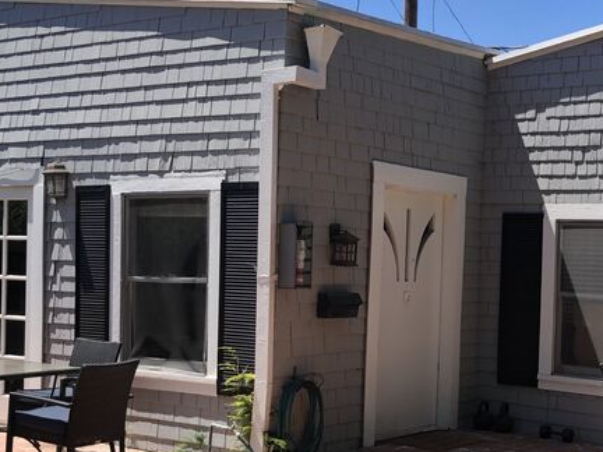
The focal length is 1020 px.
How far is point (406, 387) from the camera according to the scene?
8553mm

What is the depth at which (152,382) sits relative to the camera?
7.68 m

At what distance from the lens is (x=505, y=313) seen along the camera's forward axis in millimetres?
9004

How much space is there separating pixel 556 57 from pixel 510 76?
45 cm

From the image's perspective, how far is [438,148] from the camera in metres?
8.65

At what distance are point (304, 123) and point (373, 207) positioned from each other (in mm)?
995

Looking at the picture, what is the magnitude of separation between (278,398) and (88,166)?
2.52m

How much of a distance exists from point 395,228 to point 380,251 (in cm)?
40

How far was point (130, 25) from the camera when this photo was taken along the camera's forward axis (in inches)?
314

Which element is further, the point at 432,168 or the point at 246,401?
the point at 432,168

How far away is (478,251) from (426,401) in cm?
144

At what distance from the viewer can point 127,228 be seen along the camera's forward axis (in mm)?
7957

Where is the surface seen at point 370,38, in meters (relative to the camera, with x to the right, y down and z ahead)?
(0.53, -1.44, 7.91)

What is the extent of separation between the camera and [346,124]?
25.2 ft

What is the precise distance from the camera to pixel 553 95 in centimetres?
891

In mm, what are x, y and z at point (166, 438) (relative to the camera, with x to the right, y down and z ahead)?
(-1017, 1607, 7639)

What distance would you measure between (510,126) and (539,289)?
4.84ft

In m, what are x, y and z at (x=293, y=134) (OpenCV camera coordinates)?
(-0.06, -0.64, 7.21)

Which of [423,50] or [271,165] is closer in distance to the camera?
[271,165]

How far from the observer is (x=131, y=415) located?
25.8ft
